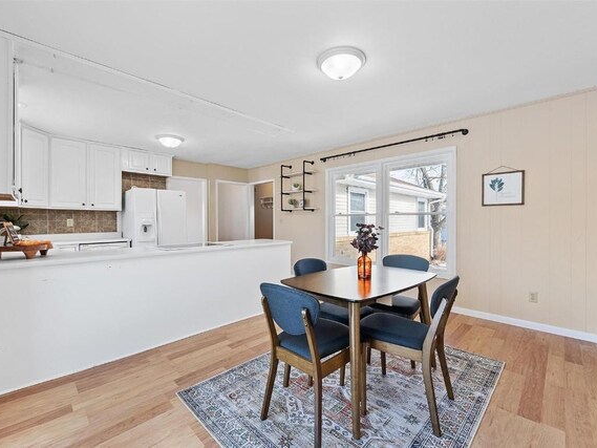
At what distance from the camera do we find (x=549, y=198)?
3060 mm

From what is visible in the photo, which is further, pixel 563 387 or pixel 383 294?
pixel 563 387

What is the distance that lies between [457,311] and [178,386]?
10.7 feet

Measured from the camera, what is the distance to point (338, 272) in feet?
7.97

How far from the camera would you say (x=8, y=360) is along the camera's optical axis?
1.94 metres

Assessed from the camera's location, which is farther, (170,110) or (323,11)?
(170,110)

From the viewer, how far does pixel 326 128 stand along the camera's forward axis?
391 cm

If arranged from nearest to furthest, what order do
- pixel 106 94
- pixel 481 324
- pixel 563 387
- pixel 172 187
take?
pixel 563 387 < pixel 106 94 < pixel 481 324 < pixel 172 187

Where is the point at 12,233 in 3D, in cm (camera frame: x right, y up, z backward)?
(-220, -7, -214)

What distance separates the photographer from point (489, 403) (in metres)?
1.90

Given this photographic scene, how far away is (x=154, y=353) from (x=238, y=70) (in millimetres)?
2580

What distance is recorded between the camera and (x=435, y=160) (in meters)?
3.88

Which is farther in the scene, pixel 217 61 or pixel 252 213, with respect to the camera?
pixel 252 213

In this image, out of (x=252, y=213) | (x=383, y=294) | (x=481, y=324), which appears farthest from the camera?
(x=252, y=213)

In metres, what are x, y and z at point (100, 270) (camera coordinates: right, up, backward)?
(-1.65, -0.38, -2.34)

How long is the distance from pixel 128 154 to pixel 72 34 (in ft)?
10.0

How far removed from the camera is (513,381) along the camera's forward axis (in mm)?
2153

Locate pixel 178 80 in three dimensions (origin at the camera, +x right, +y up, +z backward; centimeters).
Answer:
(-106, 127, -252)

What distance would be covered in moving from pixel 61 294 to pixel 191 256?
3.57 ft

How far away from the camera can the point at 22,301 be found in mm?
1992

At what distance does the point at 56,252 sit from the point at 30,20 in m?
1.85

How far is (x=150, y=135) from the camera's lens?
160 inches

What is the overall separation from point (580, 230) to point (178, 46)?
12.9ft
